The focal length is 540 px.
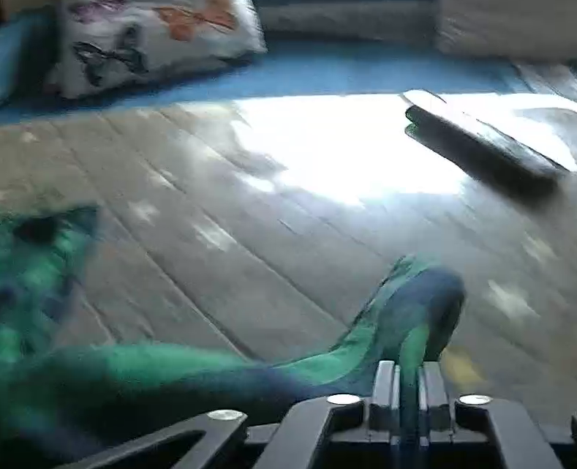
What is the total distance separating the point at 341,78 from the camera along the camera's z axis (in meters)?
1.447

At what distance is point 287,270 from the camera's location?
1.105 ft

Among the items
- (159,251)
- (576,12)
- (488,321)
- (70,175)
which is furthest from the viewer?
(576,12)

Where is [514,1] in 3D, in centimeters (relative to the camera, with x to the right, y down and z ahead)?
(66.4, -73.1, 146.6)

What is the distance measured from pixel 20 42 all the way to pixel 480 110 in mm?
1680

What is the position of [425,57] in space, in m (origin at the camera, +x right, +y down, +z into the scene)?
(0.397, -0.538, 1.551)

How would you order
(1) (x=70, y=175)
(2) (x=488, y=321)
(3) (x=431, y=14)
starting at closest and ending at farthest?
(2) (x=488, y=321) < (1) (x=70, y=175) < (3) (x=431, y=14)

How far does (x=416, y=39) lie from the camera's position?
1681 millimetres

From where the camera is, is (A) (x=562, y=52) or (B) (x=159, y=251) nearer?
(B) (x=159, y=251)

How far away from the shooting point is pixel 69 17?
5.115ft

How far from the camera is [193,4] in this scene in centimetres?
151.9

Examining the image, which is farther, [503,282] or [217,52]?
[217,52]

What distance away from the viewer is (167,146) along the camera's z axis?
48.4 centimetres

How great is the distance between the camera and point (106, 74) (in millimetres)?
1493

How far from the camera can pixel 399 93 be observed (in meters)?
1.338

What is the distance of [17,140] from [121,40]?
106.4cm

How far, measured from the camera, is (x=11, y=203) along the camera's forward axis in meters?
0.445

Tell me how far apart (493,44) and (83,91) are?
4.063ft

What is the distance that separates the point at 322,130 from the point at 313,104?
0.189 ft

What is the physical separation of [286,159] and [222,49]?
1.207 meters

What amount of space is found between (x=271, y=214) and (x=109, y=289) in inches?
4.89

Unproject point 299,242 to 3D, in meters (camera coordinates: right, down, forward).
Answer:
(0.007, 0.005, 0.357)

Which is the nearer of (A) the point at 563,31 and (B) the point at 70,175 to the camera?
(B) the point at 70,175
